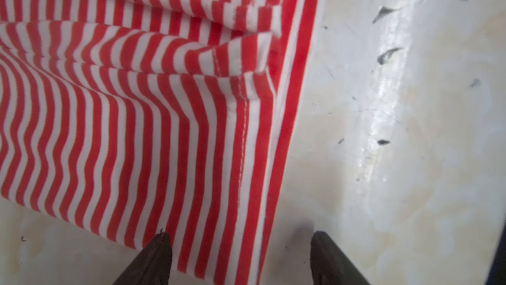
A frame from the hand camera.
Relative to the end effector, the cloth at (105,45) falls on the left.
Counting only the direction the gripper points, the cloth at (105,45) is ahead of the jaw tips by 4.0 cm.
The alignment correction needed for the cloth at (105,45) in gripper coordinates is 5.4 cm left and 6.9 cm up.
